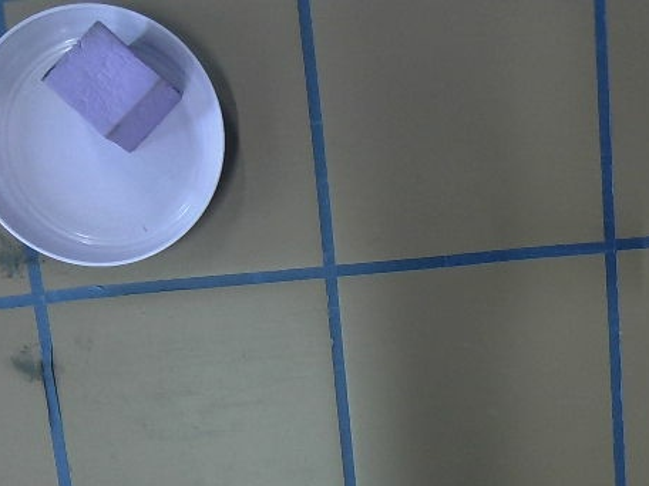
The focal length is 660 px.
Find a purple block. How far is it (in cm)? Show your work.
Location: (100, 77)
Edges: (85, 117), (139, 58)
Apparent size = √((139 - 85)² + (117 - 58)²) = 80 px
True size ≈ 5.7 cm
Depth = focal length × true size / apparent size = 660 × 5.7 / 80 = 47.0 cm
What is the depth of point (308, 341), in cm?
55.7
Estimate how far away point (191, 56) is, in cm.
51.2
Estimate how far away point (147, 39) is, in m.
0.512
